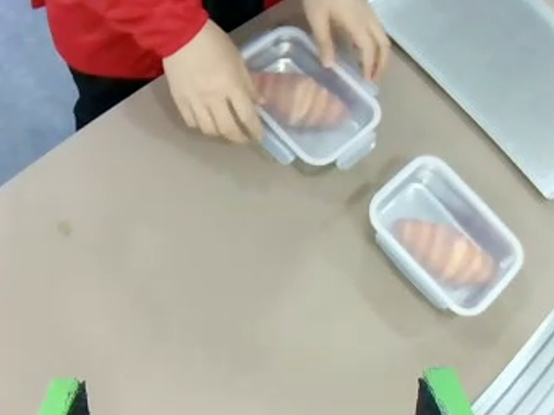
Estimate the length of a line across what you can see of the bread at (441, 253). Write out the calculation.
Physical size ≈ 6.4 cm
Edges: (427, 271), (459, 231)
Apparent size = √((459 − 427)² + (271 − 231)²) = 51 px
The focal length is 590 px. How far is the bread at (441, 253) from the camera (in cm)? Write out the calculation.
Depth = focal length × physical size ÷ apparent size = 590 × 6.4 ÷ 51 = 74.0 cm
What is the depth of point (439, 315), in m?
0.719
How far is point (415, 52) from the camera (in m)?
0.834
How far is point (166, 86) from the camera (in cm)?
78.7
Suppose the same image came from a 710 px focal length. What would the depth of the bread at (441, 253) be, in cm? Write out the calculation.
Depth = focal length × physical size ÷ apparent size = 710 × 6.4 ÷ 51 = 89.1 cm
